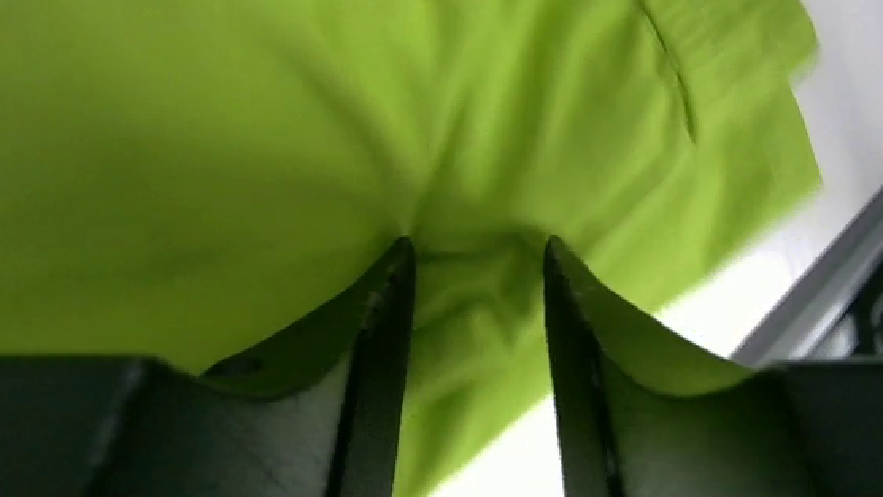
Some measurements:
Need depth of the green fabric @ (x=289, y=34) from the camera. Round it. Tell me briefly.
0.13 m or so.
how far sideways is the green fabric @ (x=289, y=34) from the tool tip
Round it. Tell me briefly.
0.04 m left.
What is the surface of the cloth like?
It is a plain, solid colour with soft creases and folds.
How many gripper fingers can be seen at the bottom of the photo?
Two fingers
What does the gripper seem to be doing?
Grasping or handling a piece of cloth
